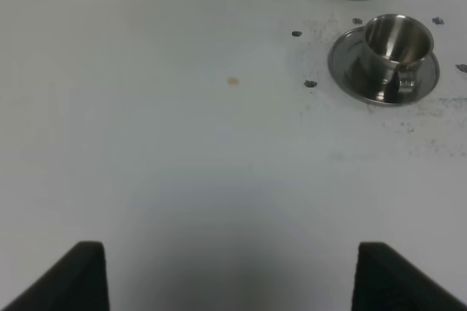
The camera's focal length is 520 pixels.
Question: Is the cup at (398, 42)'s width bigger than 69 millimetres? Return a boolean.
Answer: False

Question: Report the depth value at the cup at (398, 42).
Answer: About 46.1 centimetres.

